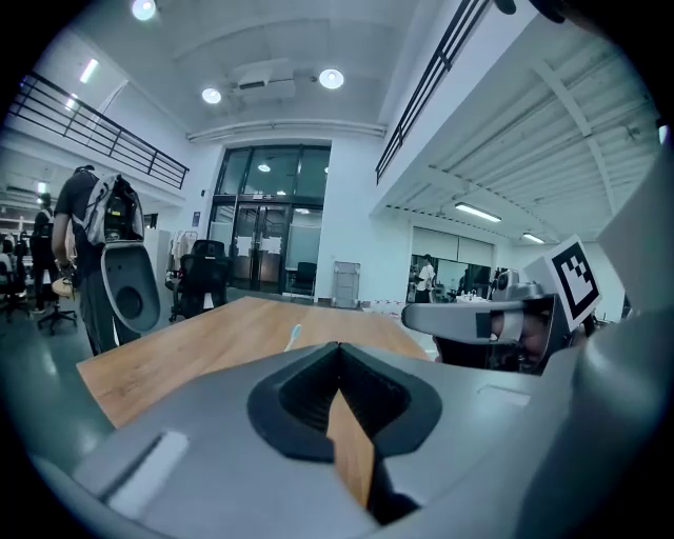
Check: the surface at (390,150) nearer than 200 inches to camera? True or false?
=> true
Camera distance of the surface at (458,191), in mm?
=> 2053 millimetres
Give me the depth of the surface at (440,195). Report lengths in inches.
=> 106.8 inches
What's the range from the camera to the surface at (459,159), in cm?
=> 159.4 centimetres
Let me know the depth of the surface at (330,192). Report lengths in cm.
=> 390.0 centimetres
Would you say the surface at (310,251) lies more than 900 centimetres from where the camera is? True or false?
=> false
